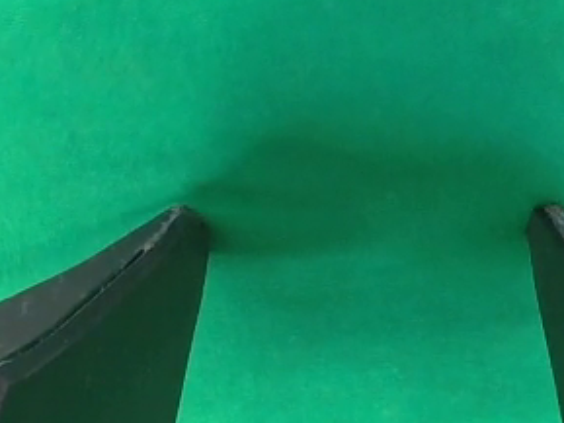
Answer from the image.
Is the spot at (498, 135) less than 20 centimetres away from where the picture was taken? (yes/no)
Yes
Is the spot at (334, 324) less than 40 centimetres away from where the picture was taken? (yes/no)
Yes
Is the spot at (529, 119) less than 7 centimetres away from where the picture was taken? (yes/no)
No
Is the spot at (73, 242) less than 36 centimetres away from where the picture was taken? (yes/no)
Yes
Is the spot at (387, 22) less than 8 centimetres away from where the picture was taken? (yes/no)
No
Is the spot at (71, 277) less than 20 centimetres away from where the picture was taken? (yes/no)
Yes
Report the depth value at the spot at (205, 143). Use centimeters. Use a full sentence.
From the viewpoint of this photo, the spot at (205, 143) is 14.5 centimetres away.
